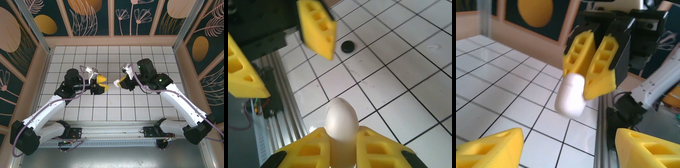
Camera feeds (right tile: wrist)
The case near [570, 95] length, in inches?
1.7
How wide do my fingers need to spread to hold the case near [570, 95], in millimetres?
26
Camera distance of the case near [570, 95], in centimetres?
12.6
